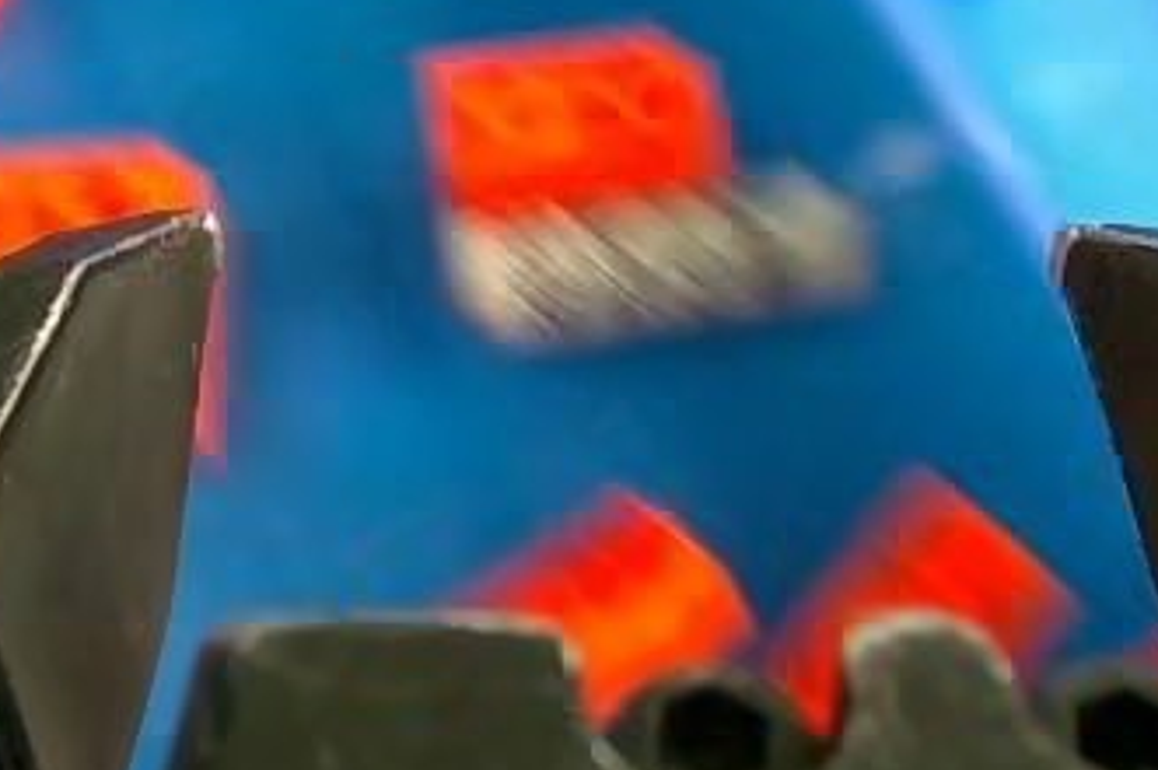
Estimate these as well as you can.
(1) Give me the longest visible dimension of the blurred battery. A rough figure will do. Write numbers in words.
Solution: Five centimetres
(2) Planning a pinch grasp on the blurred battery: how wide is it? A rough figure will do. Write numbers in words.
Solution: Two centimetres
(3) How far away does the blurred battery sit from the point where this was shot? A rough figure will do. Write numbers in words.
Solution: Seventeen centimetres
